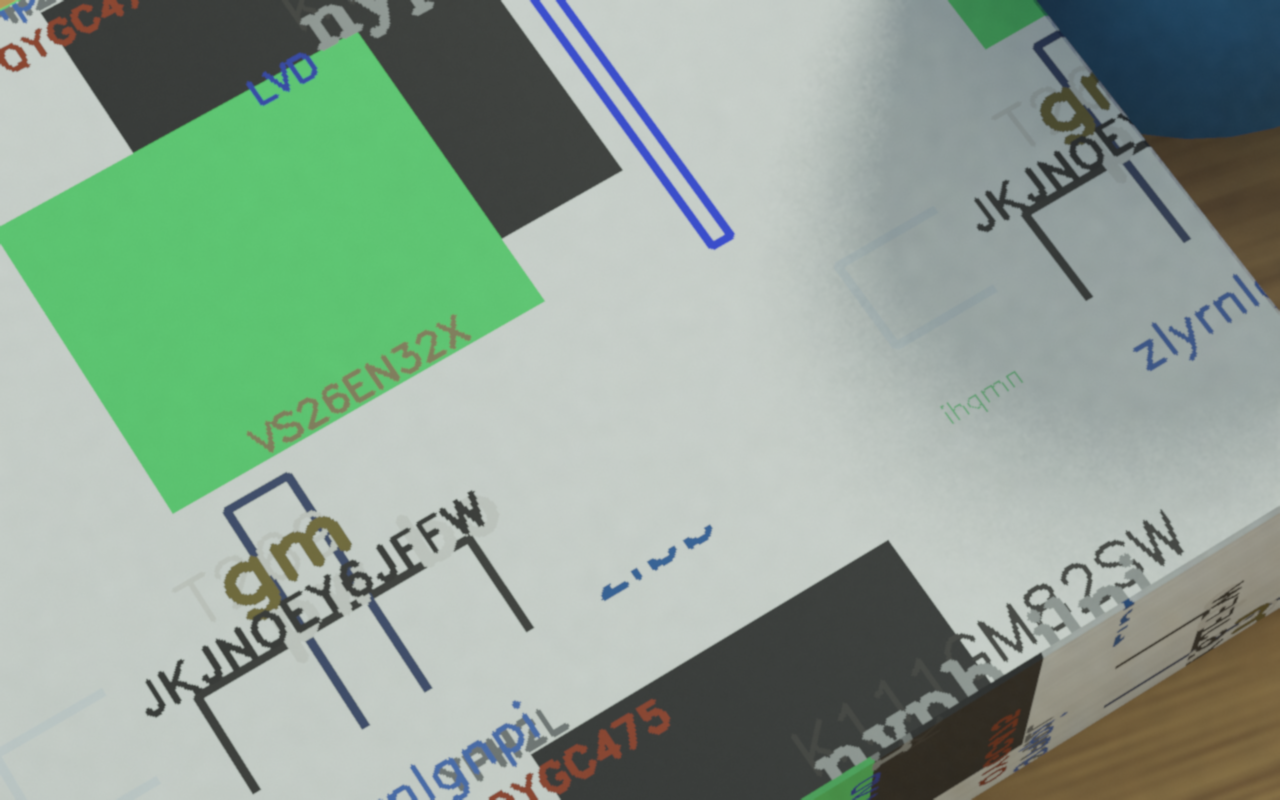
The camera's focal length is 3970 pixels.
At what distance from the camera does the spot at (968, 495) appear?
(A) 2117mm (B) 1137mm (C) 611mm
C
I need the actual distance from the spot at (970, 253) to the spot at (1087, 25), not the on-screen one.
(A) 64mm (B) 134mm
A
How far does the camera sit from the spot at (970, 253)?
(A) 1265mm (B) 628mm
B
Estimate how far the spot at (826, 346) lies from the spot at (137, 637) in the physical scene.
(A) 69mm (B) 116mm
B
